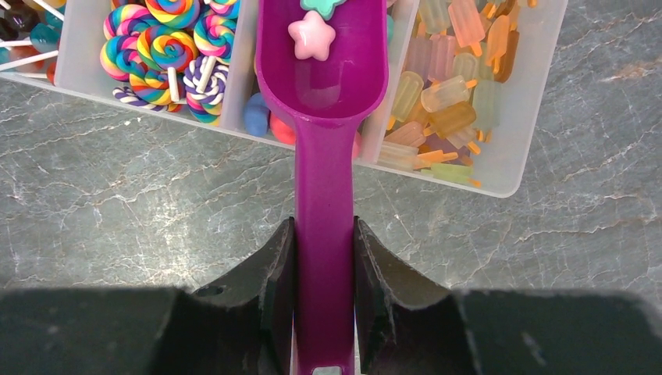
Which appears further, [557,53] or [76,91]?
[557,53]

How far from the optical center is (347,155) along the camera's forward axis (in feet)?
0.442

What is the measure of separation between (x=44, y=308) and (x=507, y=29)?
224 millimetres

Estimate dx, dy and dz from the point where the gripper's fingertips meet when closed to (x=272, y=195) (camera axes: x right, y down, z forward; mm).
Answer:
(-34, -12, 62)

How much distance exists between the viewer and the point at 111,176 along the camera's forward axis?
202 mm

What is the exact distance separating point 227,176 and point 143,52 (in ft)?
0.258

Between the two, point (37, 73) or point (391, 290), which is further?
point (37, 73)

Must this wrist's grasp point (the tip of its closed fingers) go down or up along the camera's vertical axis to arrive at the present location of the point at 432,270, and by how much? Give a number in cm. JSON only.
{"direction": "down", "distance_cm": 3.8}

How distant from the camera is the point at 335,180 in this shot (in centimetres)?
13.1

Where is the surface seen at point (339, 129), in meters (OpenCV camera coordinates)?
(0.004, -0.023, 0.134)

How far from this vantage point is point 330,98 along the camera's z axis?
0.518 feet

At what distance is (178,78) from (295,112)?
0.078 metres

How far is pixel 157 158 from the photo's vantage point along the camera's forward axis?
203 mm

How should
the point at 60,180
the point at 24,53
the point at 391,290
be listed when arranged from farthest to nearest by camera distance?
the point at 60,180
the point at 24,53
the point at 391,290

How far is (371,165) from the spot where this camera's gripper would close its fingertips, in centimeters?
3.9

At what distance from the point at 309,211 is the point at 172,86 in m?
0.100

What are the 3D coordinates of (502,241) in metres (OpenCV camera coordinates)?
(0.117, 0.035, 0.227)

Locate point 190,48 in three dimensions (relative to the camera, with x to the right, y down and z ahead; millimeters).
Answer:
(-71, -72, 171)

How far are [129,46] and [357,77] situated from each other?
0.370ft

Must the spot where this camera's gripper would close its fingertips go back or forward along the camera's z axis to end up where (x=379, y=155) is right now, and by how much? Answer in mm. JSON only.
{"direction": "forward", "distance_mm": 22}

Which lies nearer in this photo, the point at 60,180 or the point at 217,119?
the point at 217,119

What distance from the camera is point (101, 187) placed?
0.202 m

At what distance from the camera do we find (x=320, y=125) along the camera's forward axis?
0.436ft

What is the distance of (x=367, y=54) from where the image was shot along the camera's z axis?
158 millimetres

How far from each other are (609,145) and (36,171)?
14.39 inches

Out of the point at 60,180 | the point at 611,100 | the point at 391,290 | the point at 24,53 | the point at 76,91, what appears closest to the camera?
the point at 391,290

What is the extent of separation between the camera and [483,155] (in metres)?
0.192
